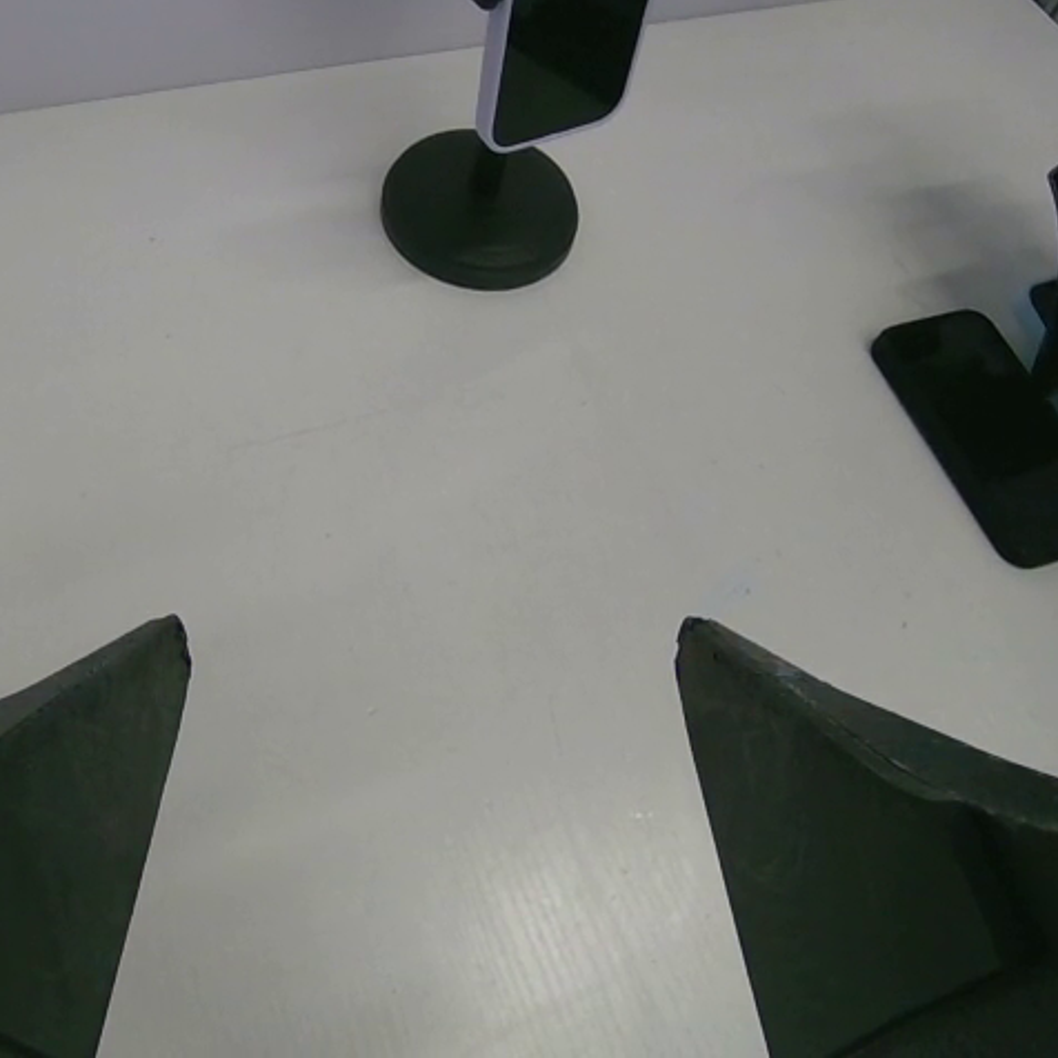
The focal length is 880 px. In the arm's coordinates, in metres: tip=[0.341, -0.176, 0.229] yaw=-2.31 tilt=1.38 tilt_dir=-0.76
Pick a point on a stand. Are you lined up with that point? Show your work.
Stand: pixel (481, 207)
Going straight down, the gripper lands at: (373, 845)
Error right in the image: about 0.046 m
Error up in the image: about 0.331 m
Image right, in the arm's axes = (cos(yaw), sin(yaw)) = (cos(-2.31), sin(-2.31)) = (-0.674, -0.739)
Image up, in the arm's axes = (-sin(yaw), cos(yaw)) = (0.739, -0.674)
Move = error right * image right + error up * image up = 0.046 * (-0.674, -0.739) + 0.331 * (0.739, -0.674) = (0.214, -0.257) m
New position = tip + move = (0.341, -0.176) + (0.214, -0.257) = (0.555, -0.433) m
Distance to move = sqrt(0.214^2 + (-0.257)^2) = 0.334 m
Lined up (within 0.02 m)? 0.334 >= 0.02, so no
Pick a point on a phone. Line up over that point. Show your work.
Phone: pixel (565, 58)
Going straight down, the gripper lands at: (373, 845)
Error right in the image: about 0.062 m
Error up in the image: about 0.289 m
Image right, in the arm's axes = (cos(yaw), sin(yaw)) = (cos(-2.31), sin(-2.31)) = (-0.674, -0.739)
Image up, in the arm's axes = (-sin(yaw), cos(yaw)) = (0.739, -0.674)
Move = error right * image right + error up * image up = 0.062 * (-0.674, -0.739) + 0.289 * (0.739, -0.674) = (0.172, -0.241) m
New position = tip + move = (0.341, -0.176) + (0.172, -0.241) = (0.513, -0.417) m
Distance to move = sqrt(0.172^2 + (-0.241)^2) = 0.296 m
Lined up already (within 0.02 m)? 0.296 >= 0.02, so no
